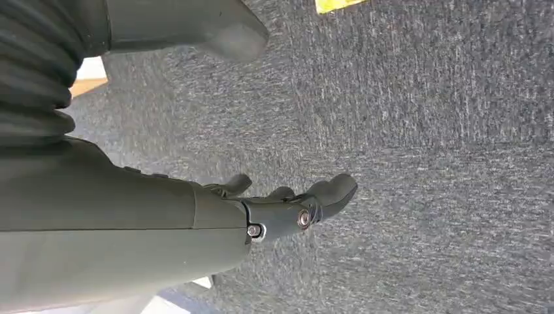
Input: What is the distance between the camera and the point at (285, 161)? Roughly is fine. Answer in a sentence.
Output: The distance from the camera to the point at (285, 161) comes out to 71cm.
Input: Could you estimate how far the point at (293, 161) is from the camera? Roughly is fine. Answer in a sentence.
Output: The depth of the point at (293, 161) is 70cm.
Input: Tell me the distance from the camera to the point at (392, 147). Roughly is fine. Answer in a sentence.
Output: The depth of the point at (392, 147) is 55cm.
Input: From the viewpoint of this shot, is the point at (437, 91) under 90cm away?
Output: yes
Input: Looking at this photo, would you say the point at (446, 254) is nearer to the camera than the point at (278, 273)?
Output: yes
